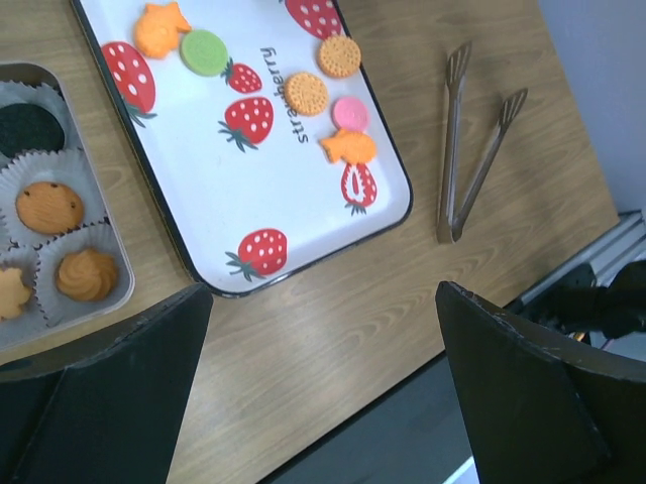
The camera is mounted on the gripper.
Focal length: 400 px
Let me know the depth of the white strawberry tray seen at (256, 206). (in centimeters) No need to be exact.
39

I want to know how far the pink disc seen at (348, 111) is from the camera. (in centimeters) No need to be exact.
44

What is the longest measurement of the orange fish seen at (353, 146) (centimeters)? No need to be exact.
6

